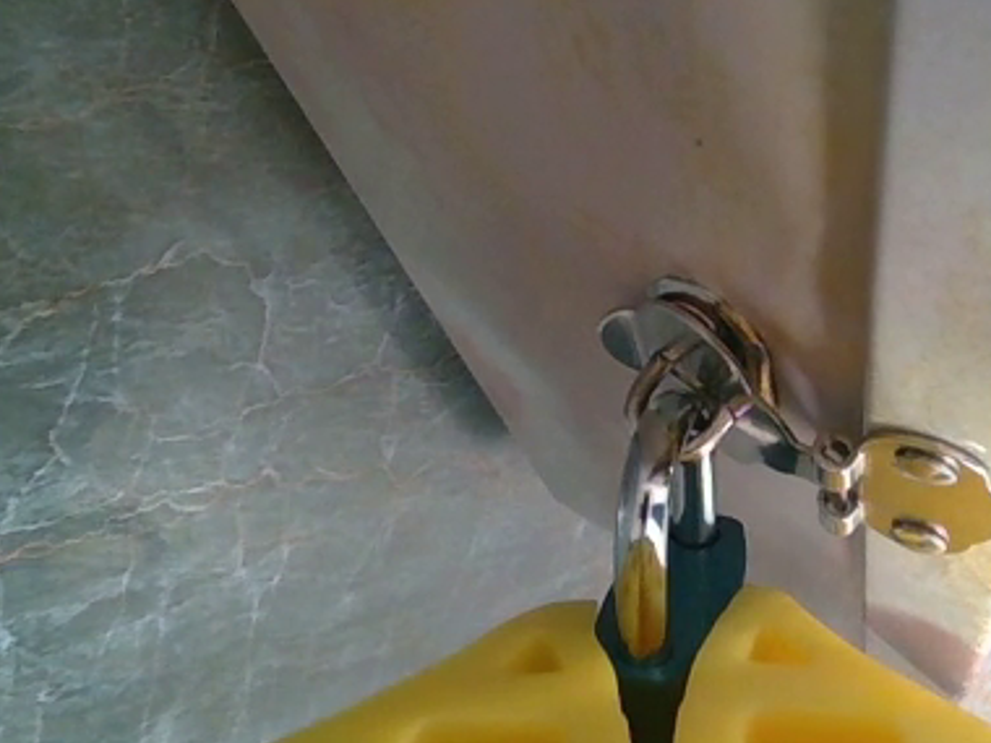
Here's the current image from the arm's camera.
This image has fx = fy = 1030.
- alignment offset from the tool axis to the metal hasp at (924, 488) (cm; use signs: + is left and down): (-2.1, -2.3)
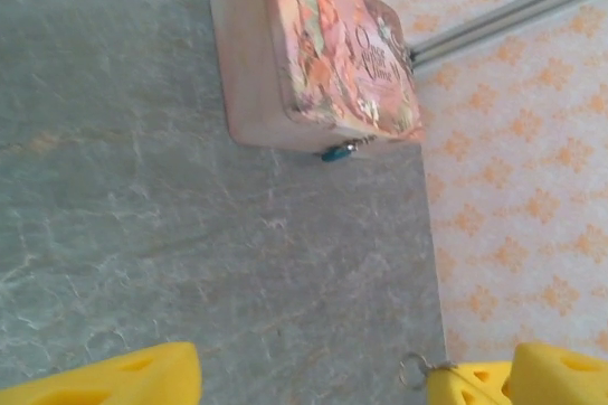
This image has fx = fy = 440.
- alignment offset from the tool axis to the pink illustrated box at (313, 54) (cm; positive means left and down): (+3.7, -1.9)
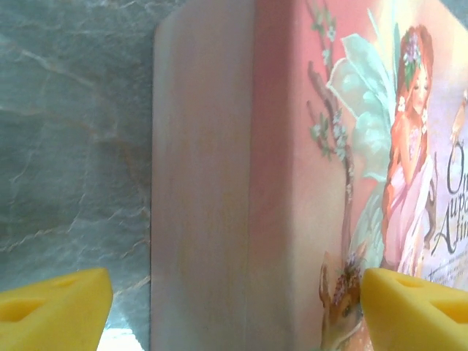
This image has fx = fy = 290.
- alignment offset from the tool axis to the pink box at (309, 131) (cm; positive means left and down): (-1.8, -5.2)
